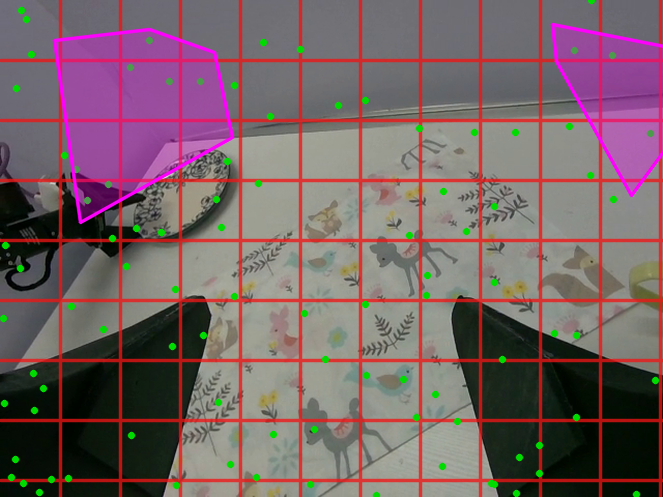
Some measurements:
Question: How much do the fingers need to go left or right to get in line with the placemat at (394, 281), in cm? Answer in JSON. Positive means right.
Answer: {"right_cm": 8.0}

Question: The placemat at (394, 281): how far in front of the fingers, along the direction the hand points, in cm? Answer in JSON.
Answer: {"answer_cm": 21.6}

